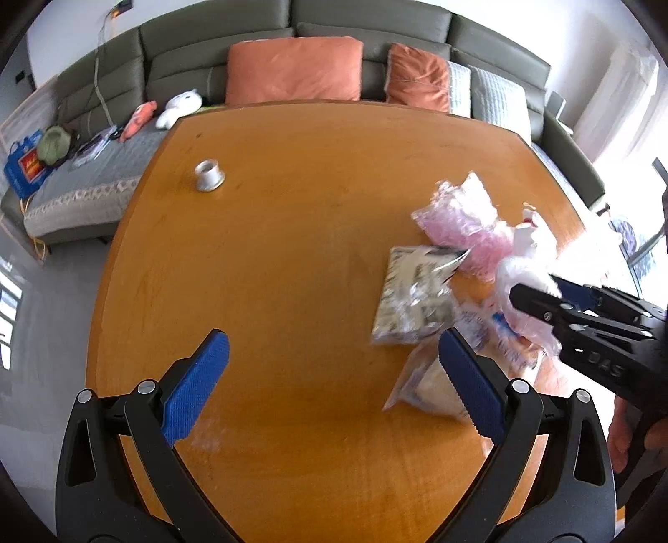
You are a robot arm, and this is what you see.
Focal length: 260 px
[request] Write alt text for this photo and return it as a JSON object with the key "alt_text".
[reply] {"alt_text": "Black gripper jaws with blue pads over a wooden table holding plastic packets and a small metal object, with a grey sofa behind it."}
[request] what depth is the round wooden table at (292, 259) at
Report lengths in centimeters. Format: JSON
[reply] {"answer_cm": 22.8}
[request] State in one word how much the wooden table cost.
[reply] Unknown
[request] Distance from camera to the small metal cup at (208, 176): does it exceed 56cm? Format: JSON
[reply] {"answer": false}
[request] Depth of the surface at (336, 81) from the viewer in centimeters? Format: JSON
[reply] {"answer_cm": 82.1}
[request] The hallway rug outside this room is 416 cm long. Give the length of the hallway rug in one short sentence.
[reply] The hallway rug is 416 cm long.
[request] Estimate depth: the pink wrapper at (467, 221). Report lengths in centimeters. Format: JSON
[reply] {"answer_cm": 19.4}
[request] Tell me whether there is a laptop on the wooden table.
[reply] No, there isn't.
